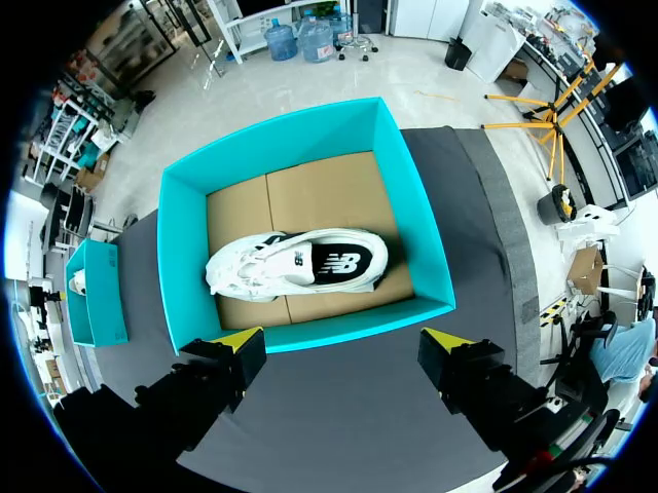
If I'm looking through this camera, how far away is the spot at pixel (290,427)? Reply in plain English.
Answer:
The camera sees the spot at pixel (290,427) at a depth of 0.320 meters.
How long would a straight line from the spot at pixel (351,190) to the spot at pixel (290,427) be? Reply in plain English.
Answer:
Measured point to point, the spot at pixel (351,190) and the spot at pixel (290,427) are 0.480 meters apart.
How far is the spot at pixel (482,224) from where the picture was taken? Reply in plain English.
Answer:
From the viewpoint of this photo, the spot at pixel (482,224) is 0.359 meters away.
